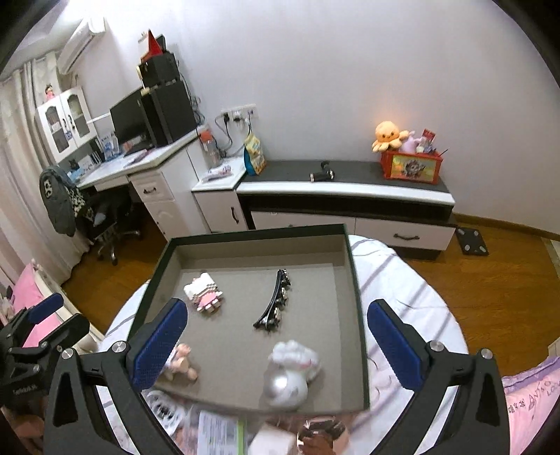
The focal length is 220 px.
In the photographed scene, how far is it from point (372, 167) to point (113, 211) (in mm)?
1964

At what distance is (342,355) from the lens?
21.2 centimetres

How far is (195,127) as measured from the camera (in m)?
1.205

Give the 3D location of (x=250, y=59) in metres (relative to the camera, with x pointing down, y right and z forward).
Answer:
(-1.021, -0.145, 0.900)

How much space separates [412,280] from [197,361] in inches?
12.22

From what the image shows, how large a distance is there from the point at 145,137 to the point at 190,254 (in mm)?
1551

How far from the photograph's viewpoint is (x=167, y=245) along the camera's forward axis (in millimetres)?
323

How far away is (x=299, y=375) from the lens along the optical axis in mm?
172

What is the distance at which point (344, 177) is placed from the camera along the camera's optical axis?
1060 millimetres

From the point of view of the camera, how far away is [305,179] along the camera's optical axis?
1104 millimetres

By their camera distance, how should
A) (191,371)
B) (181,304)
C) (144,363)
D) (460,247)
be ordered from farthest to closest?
(460,247), (191,371), (181,304), (144,363)

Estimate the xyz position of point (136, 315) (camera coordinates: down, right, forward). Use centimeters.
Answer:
(10.2, -18.7, 23.4)

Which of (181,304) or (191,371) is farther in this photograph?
(191,371)

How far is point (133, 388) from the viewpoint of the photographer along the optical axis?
0.045 meters

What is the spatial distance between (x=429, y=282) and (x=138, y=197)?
2640 millimetres

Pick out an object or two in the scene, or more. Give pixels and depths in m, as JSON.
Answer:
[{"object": "black hair clip", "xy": [275, 305], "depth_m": 0.269}, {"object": "dark green box", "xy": [357, 315], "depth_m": 0.205}, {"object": "orange toy box", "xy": [411, 166], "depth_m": 0.904}, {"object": "pink pig doll", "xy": [180, 362], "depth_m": 0.196}, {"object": "white plush toy", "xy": [292, 371], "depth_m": 0.175}, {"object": "low cabinet", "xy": [350, 200], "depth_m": 1.021}]

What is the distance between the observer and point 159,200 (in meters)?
1.124
